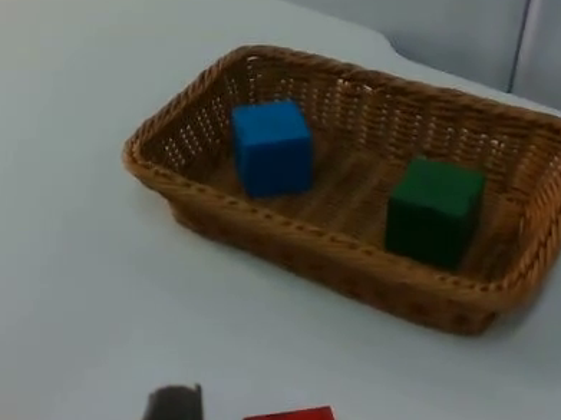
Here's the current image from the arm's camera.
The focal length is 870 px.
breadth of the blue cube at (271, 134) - 5.5 centimetres
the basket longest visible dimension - 29.5 centimetres
